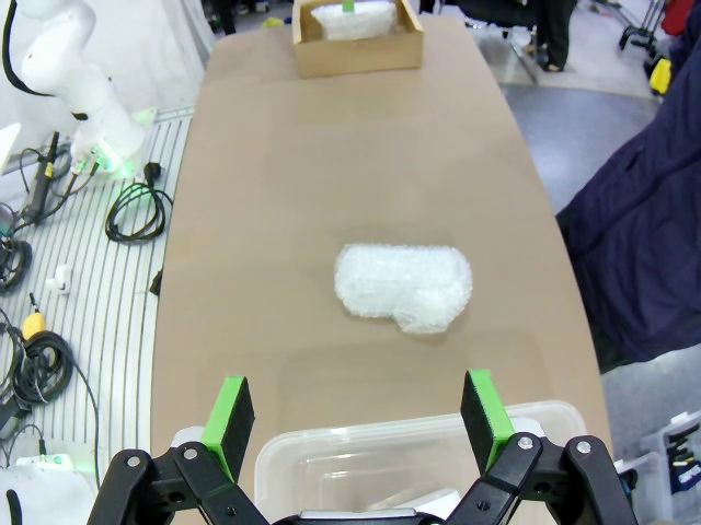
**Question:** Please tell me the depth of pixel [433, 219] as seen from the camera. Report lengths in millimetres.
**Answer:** about 563 mm

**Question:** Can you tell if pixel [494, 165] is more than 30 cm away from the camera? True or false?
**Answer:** true

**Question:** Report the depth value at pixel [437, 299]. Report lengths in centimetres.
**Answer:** about 42.8 cm

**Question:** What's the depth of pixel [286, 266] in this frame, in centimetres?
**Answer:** about 54.3 cm

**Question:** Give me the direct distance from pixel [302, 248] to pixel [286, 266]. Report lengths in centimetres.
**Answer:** about 3.4 cm

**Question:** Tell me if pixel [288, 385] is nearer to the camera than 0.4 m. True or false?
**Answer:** false

